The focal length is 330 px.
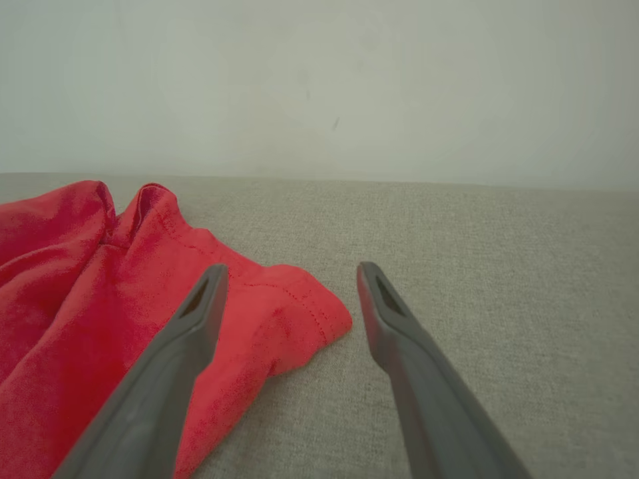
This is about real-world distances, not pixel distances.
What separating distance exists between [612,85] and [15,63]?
2.570 feet

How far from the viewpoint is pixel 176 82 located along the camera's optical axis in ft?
1.452

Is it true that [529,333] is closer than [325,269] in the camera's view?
Yes

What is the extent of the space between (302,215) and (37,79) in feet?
1.691

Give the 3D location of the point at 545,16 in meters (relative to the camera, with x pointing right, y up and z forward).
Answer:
(0.220, 0.217, 0.330)

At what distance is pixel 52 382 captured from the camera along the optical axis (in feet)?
0.420

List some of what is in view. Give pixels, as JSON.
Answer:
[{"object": "garment", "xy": [10, 299]}]

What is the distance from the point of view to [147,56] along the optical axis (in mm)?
430

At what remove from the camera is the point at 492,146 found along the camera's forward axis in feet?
1.349

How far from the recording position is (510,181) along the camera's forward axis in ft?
1.413

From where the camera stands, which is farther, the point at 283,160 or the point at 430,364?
the point at 283,160

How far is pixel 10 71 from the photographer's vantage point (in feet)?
1.576

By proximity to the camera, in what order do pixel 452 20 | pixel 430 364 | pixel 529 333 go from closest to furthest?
pixel 430 364 → pixel 529 333 → pixel 452 20

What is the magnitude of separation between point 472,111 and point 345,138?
0.503 ft

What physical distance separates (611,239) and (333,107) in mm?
319

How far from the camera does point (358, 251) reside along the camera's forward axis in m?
0.231

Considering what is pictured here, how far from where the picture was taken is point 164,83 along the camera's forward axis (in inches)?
17.59

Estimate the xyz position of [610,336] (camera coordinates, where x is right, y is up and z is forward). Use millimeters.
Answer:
(145, -48, 159)
